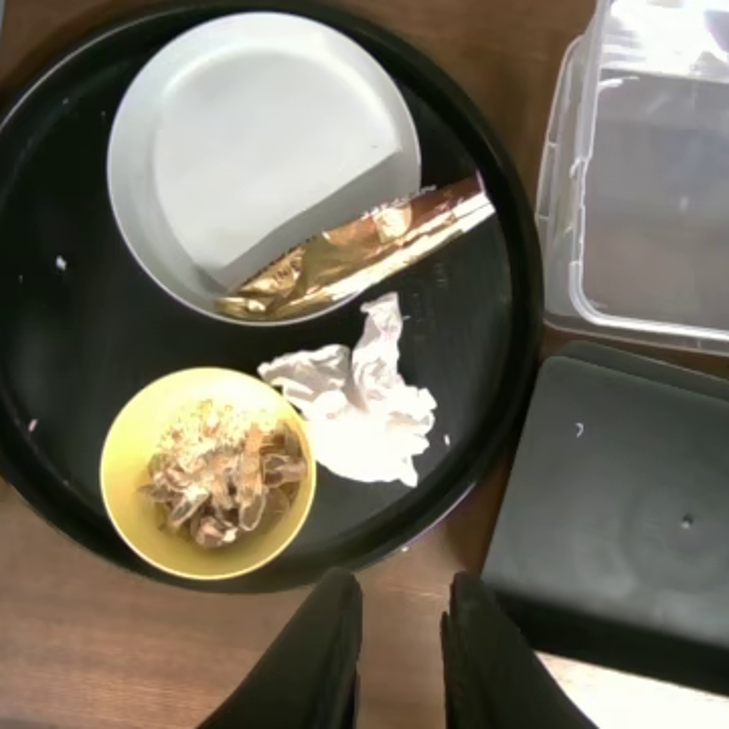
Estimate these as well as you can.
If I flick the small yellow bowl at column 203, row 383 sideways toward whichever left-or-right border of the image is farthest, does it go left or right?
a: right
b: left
a: right
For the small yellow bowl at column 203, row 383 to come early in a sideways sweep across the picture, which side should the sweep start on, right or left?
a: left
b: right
a: left
